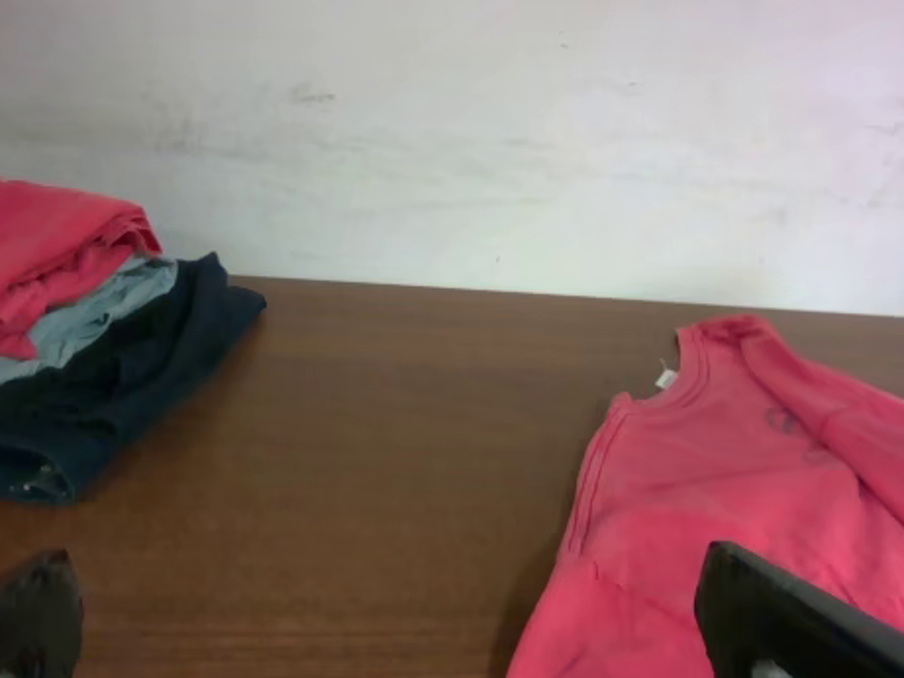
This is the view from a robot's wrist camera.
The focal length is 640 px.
Question: Q: lateral offset of the shirt at (746, 510) from the end effector's fingertips.
Answer: right 204 mm

